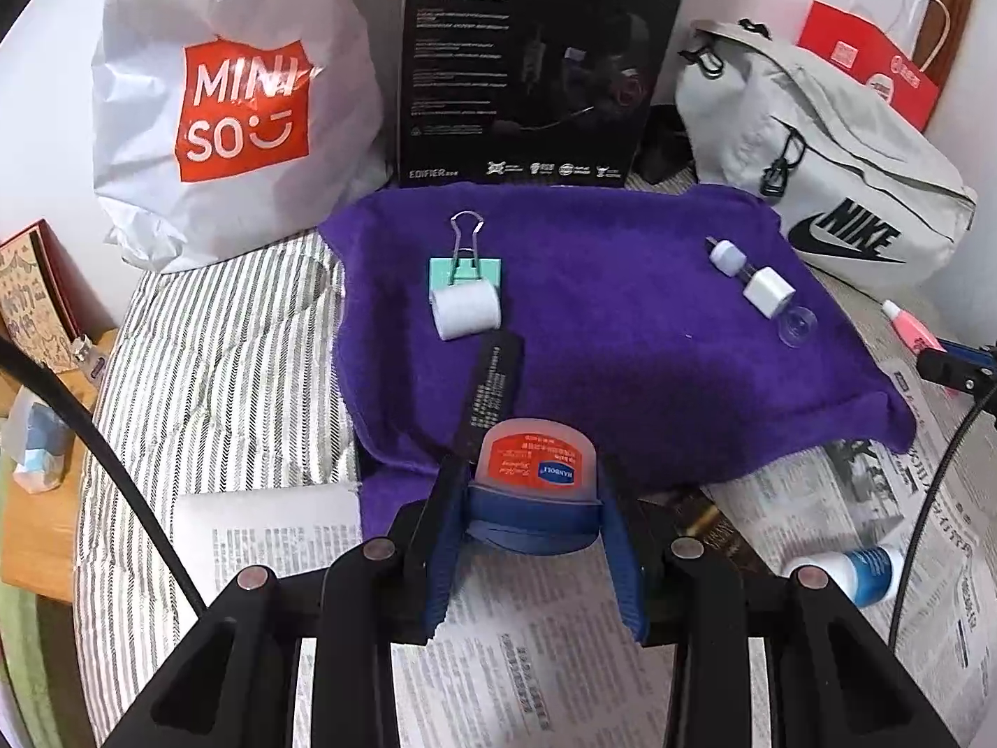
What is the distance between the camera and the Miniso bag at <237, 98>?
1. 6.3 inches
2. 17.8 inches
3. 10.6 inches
1.
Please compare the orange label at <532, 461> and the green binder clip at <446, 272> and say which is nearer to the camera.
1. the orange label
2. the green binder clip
1.
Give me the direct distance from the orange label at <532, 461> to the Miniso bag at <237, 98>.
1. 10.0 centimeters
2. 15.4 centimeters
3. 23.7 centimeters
3.
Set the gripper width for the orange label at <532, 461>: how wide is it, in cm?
1.5 centimeters.
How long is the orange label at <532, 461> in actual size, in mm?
24 millimeters.
